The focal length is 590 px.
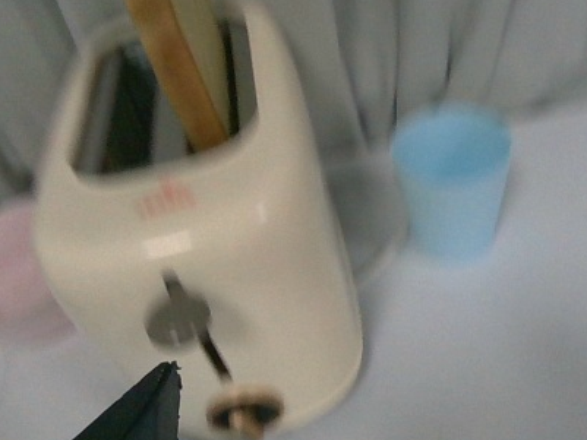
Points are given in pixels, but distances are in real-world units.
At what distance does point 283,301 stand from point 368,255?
201mm

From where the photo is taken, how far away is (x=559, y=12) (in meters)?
0.41

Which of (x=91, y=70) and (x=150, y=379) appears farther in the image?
(x=91, y=70)

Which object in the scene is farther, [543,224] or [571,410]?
[543,224]

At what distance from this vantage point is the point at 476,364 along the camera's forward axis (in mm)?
367

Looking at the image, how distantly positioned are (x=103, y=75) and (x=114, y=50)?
3.4 cm

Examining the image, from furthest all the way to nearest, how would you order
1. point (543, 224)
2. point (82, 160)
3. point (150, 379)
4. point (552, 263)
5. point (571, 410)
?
1. point (543, 224)
2. point (552, 263)
3. point (571, 410)
4. point (82, 160)
5. point (150, 379)

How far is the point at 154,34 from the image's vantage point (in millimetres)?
258

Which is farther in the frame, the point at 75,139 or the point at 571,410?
the point at 571,410

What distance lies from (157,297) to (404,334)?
20.2cm

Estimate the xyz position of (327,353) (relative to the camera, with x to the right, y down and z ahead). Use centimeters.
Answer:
(1.8, 6.8, 29.7)

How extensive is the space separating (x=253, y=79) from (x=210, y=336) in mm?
139

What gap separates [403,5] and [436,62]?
0.05 meters

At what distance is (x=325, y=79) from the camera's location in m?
0.41

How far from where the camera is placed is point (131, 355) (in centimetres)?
26.9

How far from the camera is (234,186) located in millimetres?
255

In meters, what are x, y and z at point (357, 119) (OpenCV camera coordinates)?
(0.050, -0.078, 0.451)

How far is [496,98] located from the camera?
45.0 cm

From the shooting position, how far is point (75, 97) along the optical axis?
32.6cm

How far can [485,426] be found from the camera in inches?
13.23

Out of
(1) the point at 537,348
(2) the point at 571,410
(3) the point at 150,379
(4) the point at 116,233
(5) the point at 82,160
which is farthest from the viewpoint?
(1) the point at 537,348

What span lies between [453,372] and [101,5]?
316 millimetres

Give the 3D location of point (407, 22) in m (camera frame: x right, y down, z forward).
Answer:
(0.078, -0.135, 0.395)
